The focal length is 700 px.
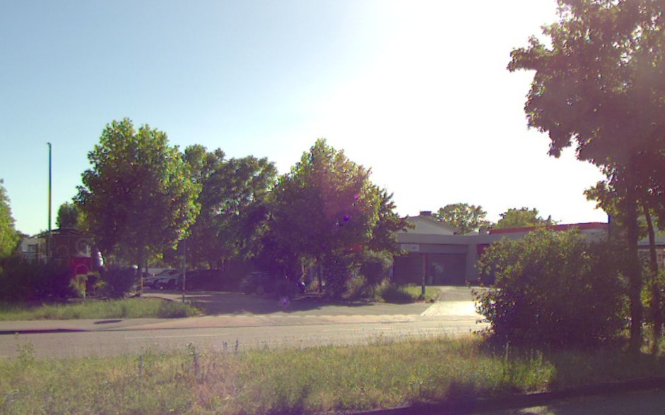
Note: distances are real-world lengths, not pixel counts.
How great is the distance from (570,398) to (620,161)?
7469 millimetres

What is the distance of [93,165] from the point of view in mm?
31861

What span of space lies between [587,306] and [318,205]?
26506 millimetres

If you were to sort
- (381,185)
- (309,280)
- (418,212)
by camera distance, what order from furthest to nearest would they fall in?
1. (418,212)
2. (309,280)
3. (381,185)

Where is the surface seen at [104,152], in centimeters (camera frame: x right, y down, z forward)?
(-1077, -247, 3274)

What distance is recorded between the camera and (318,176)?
36460 mm

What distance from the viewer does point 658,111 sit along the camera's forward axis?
12.0 m

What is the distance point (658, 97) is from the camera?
489 inches

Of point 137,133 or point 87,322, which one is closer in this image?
point 87,322

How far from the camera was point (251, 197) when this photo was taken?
5279 cm

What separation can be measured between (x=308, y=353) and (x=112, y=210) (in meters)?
23.5

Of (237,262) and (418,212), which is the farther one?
(418,212)

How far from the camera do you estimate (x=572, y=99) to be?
11.0 m

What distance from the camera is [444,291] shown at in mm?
43622

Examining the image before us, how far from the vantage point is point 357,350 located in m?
10.2

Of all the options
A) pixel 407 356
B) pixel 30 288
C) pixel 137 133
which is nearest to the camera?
pixel 407 356

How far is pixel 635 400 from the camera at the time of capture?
7892 millimetres

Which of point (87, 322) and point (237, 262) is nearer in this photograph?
point (87, 322)

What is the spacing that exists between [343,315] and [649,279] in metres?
14.4

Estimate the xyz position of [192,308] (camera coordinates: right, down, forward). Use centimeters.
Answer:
(-513, 356, 2513)

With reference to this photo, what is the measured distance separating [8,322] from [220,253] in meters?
36.6

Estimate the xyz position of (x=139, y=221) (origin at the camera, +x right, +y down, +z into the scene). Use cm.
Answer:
(-875, 61, 3128)

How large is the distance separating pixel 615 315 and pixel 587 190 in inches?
130
